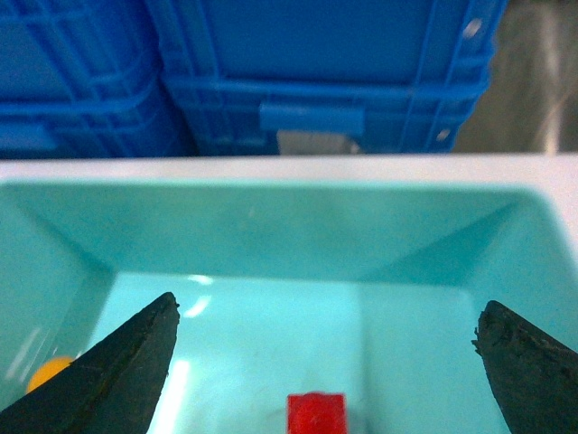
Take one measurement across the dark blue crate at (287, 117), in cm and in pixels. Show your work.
Actual size ≈ 29.0 cm
Edges: (185, 116), (465, 119)
Size in the image = sqrt((465 - 185)^2 + (119 - 116)^2) = 280 px
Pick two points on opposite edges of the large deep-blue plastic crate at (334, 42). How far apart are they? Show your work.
Actual size ≈ 29.4 cm
Edges: (160, 42), (491, 42)
Size in the image = 491 - 160 = 331 px
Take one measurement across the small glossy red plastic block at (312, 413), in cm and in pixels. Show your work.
Actual size ≈ 3.1 cm
Edges: (287, 413), (345, 413)
Size in the image = 345 - 287 = 58 px
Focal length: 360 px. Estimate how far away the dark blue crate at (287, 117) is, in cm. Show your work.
Depth = focal length * actual size / size in the image = 360 * 29.0 / 280 = 37.3 cm
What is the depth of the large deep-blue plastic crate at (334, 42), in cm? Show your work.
Depth = focal length * actual size / size in the image = 360 * 29.4 / 331 = 32.0 cm
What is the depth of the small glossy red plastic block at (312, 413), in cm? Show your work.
Depth = focal length * actual size / size in the image = 360 * 3.1 / 58 = 19.2 cm
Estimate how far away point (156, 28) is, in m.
0.328
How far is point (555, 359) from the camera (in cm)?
7.5
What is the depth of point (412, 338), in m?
0.254
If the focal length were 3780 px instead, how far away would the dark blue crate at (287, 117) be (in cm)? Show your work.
Depth = focal length * actual size / size in the image = 3780 * 29.0 / 280 = 391.5 cm
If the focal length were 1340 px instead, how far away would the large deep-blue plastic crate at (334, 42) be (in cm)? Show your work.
Depth = focal length * actual size / size in the image = 1340 * 29.4 / 331 = 119.0 cm
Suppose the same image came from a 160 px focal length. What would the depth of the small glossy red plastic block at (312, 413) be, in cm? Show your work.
Depth = focal length * actual size / size in the image = 160 * 3.1 / 58 = 8.6 cm
